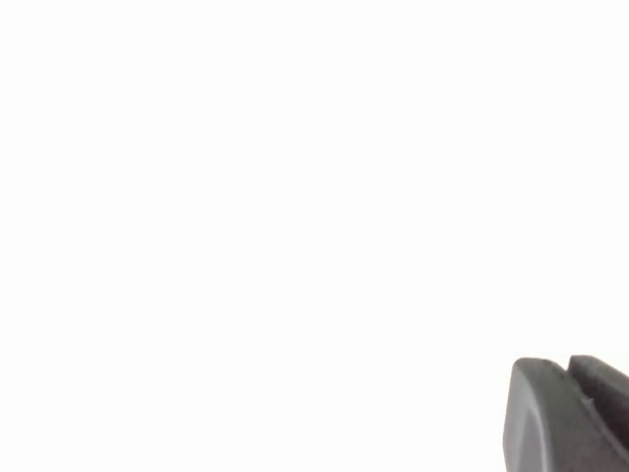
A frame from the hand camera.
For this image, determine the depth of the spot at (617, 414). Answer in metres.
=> Approximately 0.09 metres.
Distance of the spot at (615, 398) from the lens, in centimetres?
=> About 10 centimetres.
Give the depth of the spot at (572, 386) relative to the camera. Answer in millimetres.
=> Estimated at 100 millimetres.
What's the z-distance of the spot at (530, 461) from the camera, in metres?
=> The spot at (530, 461) sits about 0.10 metres away.
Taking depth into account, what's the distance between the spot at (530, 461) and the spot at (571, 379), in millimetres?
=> Somewhere around 15 millimetres.
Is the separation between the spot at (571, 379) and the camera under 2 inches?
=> no
